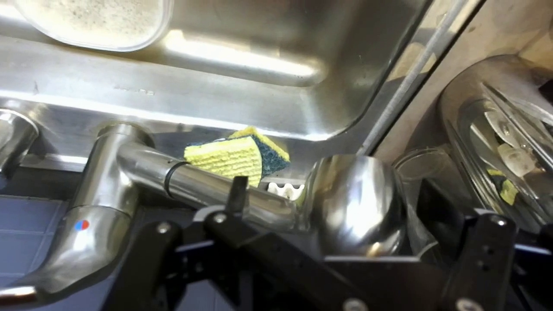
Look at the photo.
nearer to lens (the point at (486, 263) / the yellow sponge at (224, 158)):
The point at (486, 263).
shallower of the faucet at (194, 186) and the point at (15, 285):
The point at (15, 285).
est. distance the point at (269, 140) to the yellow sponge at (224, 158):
59 millimetres.
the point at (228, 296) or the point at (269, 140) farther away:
The point at (269, 140).
